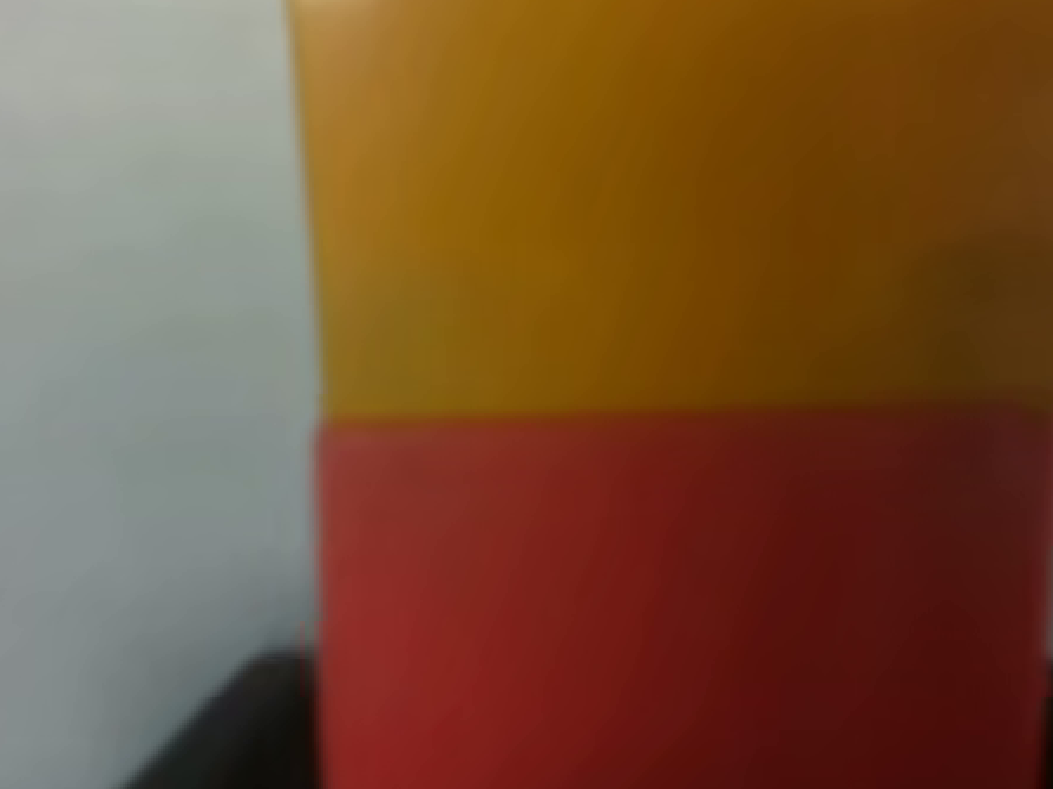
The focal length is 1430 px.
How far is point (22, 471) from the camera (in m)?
0.112
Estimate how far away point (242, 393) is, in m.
0.113
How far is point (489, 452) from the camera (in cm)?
8.9
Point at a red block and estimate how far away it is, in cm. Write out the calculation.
Position in the image: (702, 664)
Edges: (324, 666), (1044, 666)
Size in pixels = 1044 - 324 = 720 px
Actual size ~ 4.7 cm
Distance = focal length * actual size / size in pixels = 1430 * 4.7 / 720 = 9.3 cm
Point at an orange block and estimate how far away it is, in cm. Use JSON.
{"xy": [707, 90], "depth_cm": 8.7}
